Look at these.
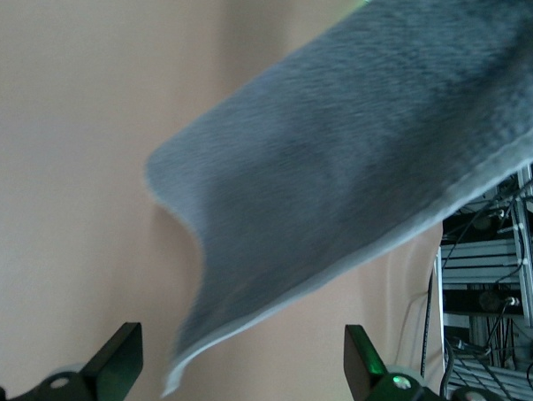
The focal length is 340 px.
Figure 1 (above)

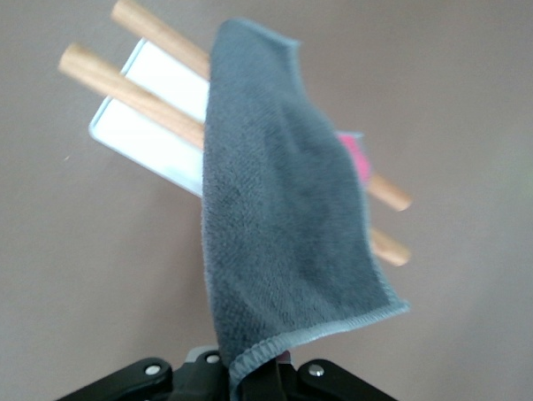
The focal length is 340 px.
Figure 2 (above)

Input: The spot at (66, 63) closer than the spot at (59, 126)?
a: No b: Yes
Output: b
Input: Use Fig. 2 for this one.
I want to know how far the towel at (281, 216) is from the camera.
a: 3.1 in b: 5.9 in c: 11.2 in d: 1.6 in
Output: b
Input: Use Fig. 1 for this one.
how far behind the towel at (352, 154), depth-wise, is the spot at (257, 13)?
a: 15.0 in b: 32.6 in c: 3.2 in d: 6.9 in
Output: a
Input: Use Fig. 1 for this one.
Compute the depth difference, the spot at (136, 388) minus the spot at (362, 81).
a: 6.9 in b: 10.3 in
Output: a
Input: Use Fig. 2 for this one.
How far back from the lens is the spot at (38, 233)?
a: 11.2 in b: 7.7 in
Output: a
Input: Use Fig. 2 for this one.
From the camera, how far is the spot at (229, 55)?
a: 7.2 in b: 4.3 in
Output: a
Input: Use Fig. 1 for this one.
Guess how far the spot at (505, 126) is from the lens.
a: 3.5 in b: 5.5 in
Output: b
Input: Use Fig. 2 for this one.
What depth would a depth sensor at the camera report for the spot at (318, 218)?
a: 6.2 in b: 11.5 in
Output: a
